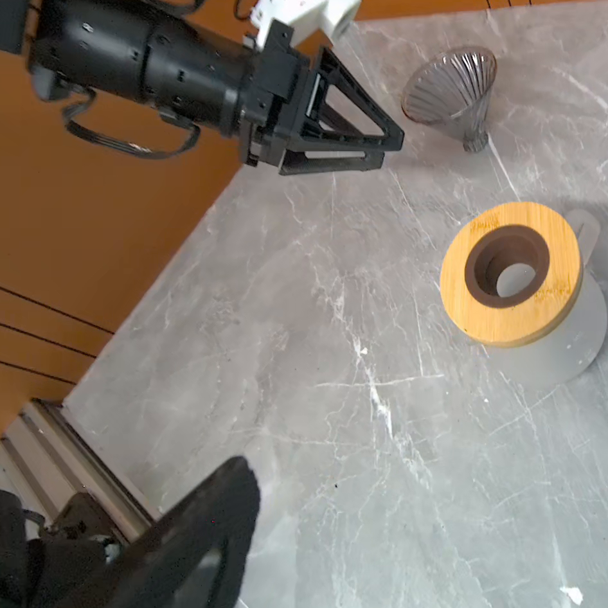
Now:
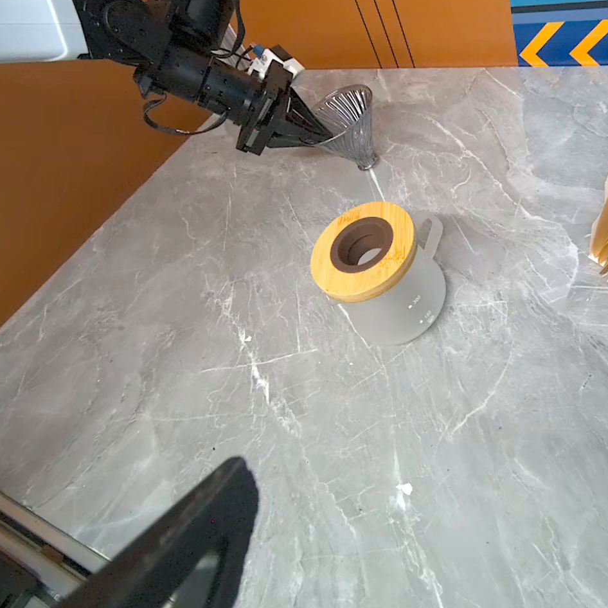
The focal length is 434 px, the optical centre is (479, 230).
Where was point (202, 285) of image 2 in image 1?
[312, 279]
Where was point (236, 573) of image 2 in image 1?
on the gripper
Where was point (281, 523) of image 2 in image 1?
[417, 604]
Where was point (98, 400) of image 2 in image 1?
[220, 404]
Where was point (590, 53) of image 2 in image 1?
out of view
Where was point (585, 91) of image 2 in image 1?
out of view
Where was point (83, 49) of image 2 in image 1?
moved
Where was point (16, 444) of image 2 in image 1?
[151, 441]
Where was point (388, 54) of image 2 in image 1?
out of view
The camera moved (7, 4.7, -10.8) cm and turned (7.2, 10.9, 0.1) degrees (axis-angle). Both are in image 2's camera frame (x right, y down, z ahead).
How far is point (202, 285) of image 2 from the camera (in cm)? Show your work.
Same point in image 1: (312, 279)
Lens distortion: small
Without the rotation = (312, 279) rotated by (-7.2, -10.9, -0.1) degrees = (203, 344)
Disparity in y = 344 − 285 = 59 px
Pixels from centre = 344 − 230 = 114 px
Depth = (focal length × move down − pixels from centre × move ahead) ÷ disparity = (434 × 4.7 − 114 × (-10.8)) ÷ 59 = (2039.8 − (-1231.2)) ÷ 59 = 3271 ÷ 59 = 55.4 cm
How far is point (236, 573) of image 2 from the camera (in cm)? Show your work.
Same point in image 1: it moves with the camera, so can't triangulate
Depth ≈ 8.7 cm
